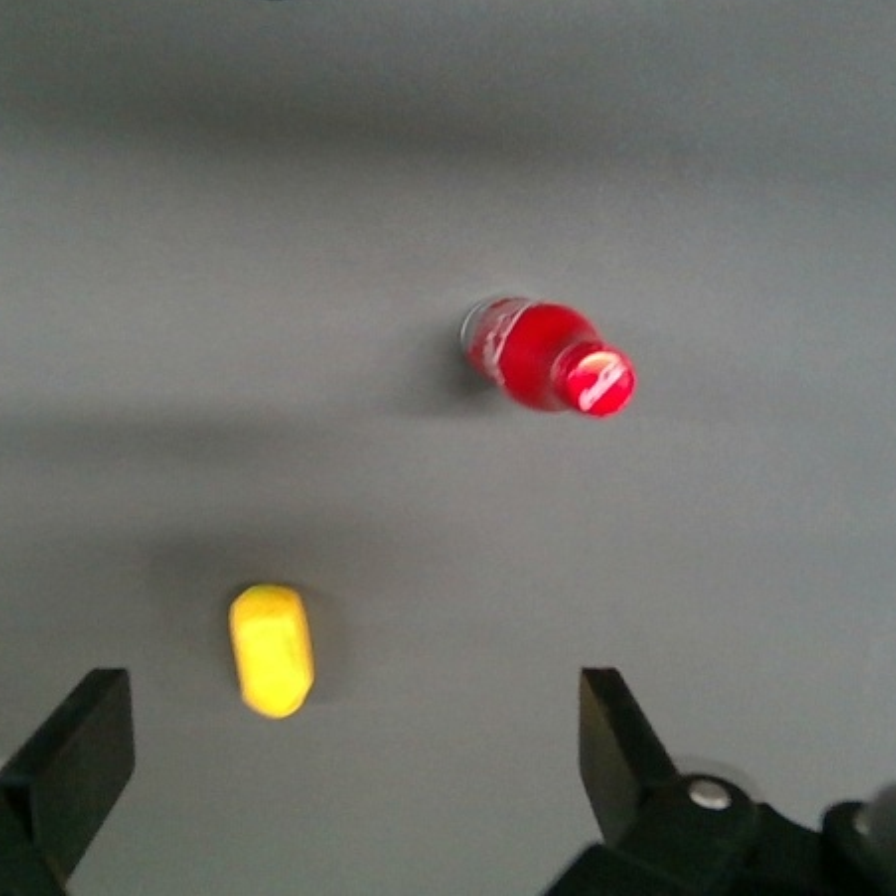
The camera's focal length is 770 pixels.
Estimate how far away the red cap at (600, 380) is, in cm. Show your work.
Real size ≈ 2.9 cm
Opposite edges: (555, 380), (634, 380)
Size in the image = 634 − 555 = 79 px
Distance from the camera = focal length × real size / size in the image = 770 × 2.9 / 79 = 28.3 cm
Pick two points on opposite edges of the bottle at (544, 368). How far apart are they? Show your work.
Real size ≈ 4.9 cm
Opposite edges: (531, 408), (565, 306)
Size in the image = √((565 − 531)² + (408 − 306)²) = 108 px
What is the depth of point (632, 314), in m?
0.46
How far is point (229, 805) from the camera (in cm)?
50.5
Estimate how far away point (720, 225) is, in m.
0.46
